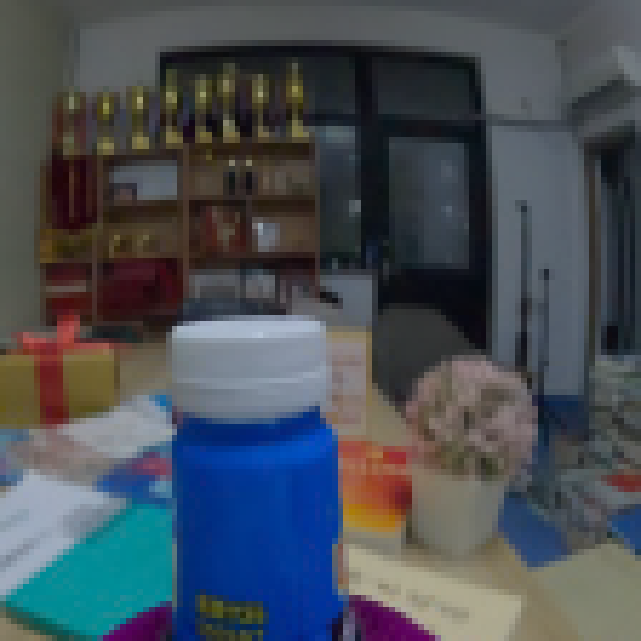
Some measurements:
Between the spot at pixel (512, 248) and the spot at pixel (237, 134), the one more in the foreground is the spot at pixel (237, 134).
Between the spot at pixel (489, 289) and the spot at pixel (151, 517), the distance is 347 cm.
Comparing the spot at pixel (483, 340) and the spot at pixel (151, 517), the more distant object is the spot at pixel (483, 340).
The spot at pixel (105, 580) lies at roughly 31 cm from the camera.
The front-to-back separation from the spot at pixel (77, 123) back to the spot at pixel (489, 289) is 54 cm.
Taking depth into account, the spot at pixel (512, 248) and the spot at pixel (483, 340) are 73 cm apart.
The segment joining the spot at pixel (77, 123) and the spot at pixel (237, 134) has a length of 115 cm.
